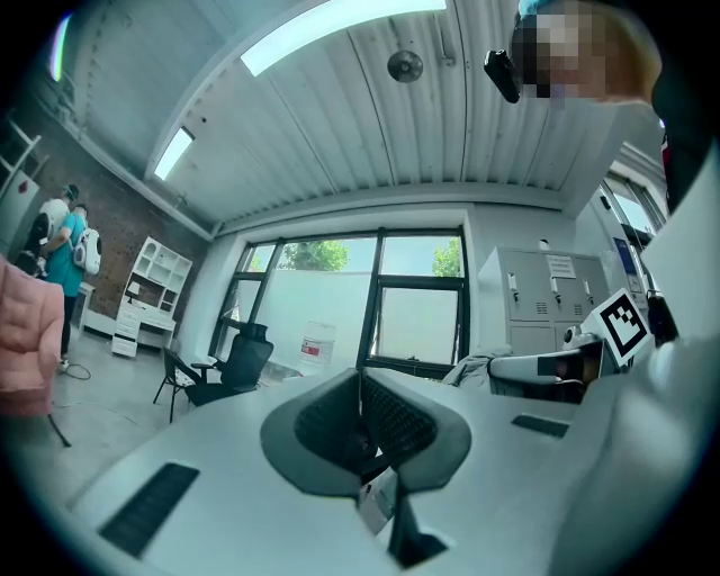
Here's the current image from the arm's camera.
<question>Along the viewing direction, how far away is the spot at (x=361, y=253), in feet?</question>
<answer>7.5 feet</answer>
<question>Which has more distance from the camera: the spot at (x=325, y=177) or the spot at (x=284, y=239)?</question>
<answer>the spot at (x=284, y=239)</answer>
<question>does the spot at (x=271, y=357) sit further than 3 feet away from the lens
True or false?</question>
<answer>true</answer>
<question>Work out whether the spot at (x=221, y=239) or the spot at (x=401, y=203) is the more distant one.</question>
<answer>the spot at (x=221, y=239)</answer>
<question>So how far away from us is the spot at (x=254, y=264) in this picture, in feet?</question>
<answer>10.0 feet</answer>
<question>Estimate the real-world distance between the spot at (x=254, y=264) and the spot at (x=271, y=357). Give it in feet.</question>
<answer>6.2 feet</answer>
